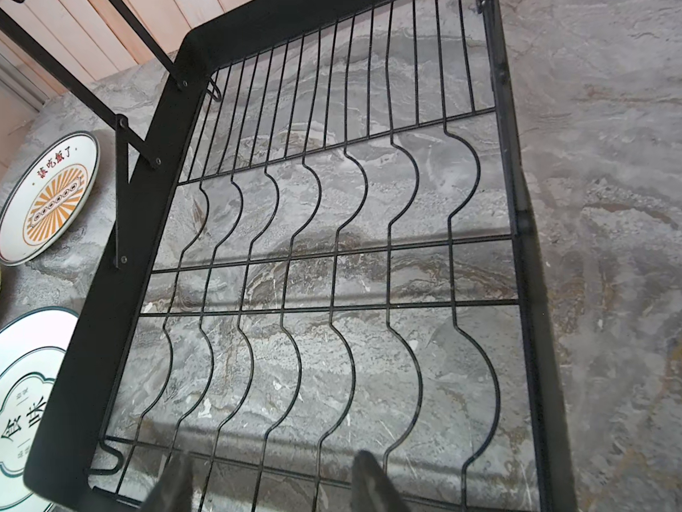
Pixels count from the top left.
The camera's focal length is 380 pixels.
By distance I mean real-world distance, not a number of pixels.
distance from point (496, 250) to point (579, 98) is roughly 114mm
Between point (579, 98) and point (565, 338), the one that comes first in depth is point (565, 338).
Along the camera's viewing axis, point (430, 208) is 277mm out.
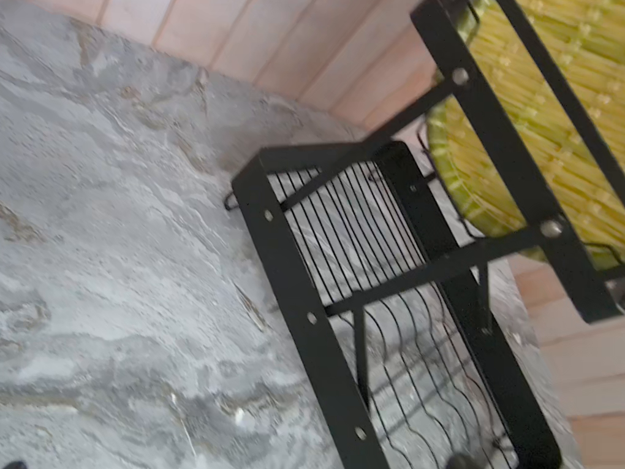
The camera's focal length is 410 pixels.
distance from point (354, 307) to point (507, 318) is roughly 492mm
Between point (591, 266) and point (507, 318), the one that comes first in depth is point (591, 266).
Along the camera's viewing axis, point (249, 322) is 387mm out.
